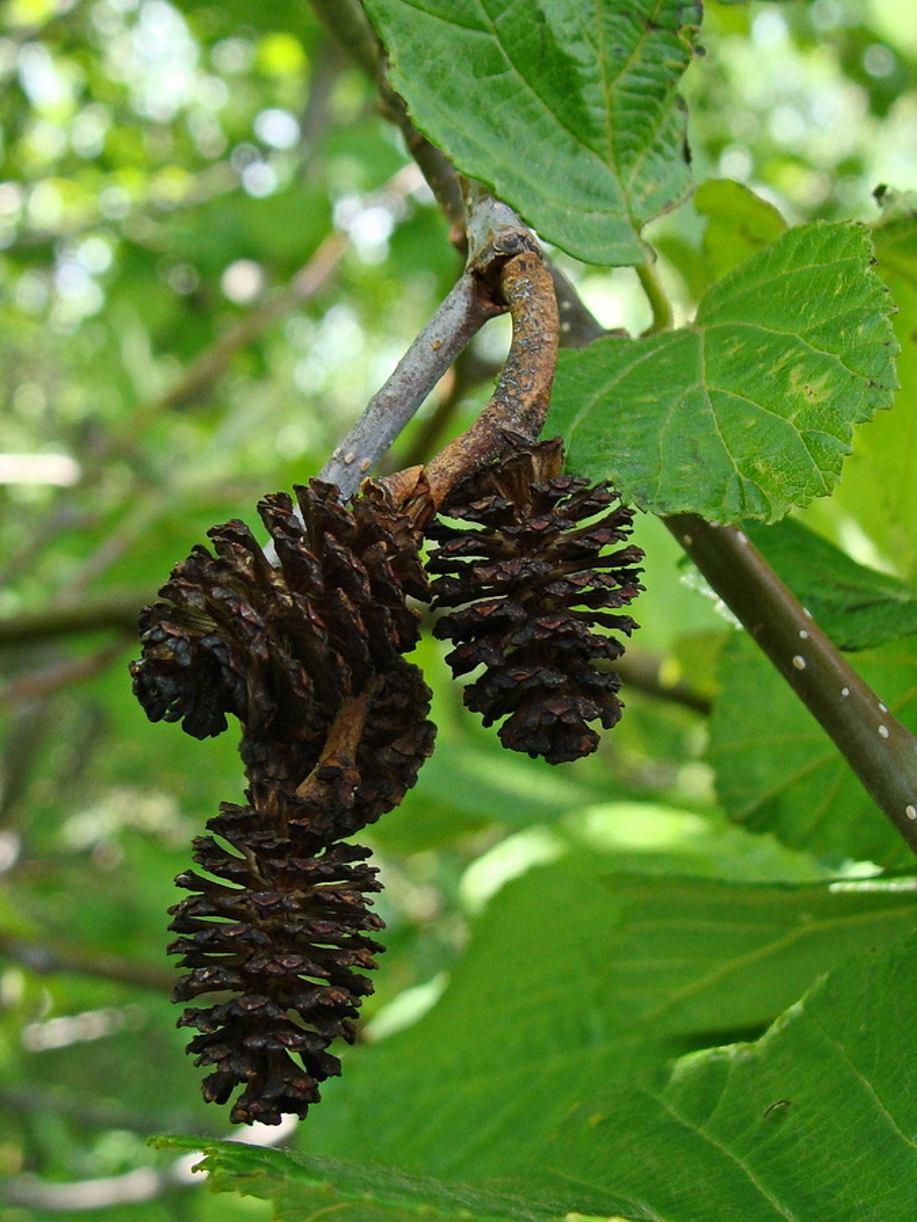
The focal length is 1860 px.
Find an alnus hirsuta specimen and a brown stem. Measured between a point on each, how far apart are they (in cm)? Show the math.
Alnus hirsuta specimen: at (295, 769), depth ≈ 12.4 cm
Brown stem: at (514, 378), depth ≈ 12.5 cm
Difference across the image ≈ 3.0 cm
Depth difference = 12.5 - 12.4 = 0.1 cm
Straight-line distance = √(difference across the image² + depth difference²) = √(3.0² + 0.1²) = 3.0 cm
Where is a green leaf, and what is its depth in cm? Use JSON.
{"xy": [738, 386], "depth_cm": 13.3}
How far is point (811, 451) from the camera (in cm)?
12.8
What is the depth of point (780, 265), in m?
0.137
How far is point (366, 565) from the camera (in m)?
0.120
